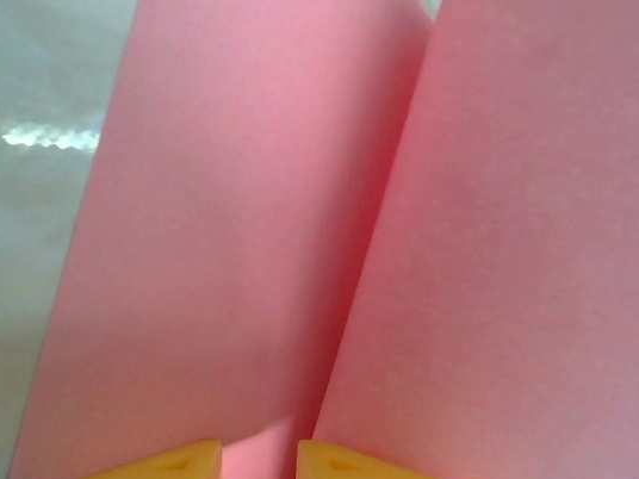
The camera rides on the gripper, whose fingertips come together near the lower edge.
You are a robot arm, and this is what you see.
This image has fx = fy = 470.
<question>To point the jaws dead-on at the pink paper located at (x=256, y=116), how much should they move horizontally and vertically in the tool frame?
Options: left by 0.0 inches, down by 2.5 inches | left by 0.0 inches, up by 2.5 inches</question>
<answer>left by 0.0 inches, up by 2.5 inches</answer>
